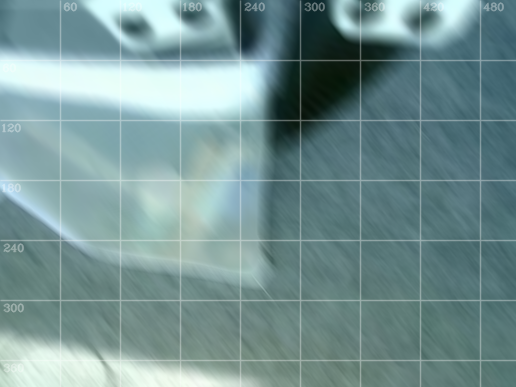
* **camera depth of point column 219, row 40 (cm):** 8.1
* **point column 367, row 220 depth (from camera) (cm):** 27.0
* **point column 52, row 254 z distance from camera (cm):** 27.7
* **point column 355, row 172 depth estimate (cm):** 27.1
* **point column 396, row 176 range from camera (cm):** 27.0
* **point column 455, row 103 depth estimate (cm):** 27.0
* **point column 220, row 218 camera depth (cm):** 24.2
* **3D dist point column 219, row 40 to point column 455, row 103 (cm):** 24.5
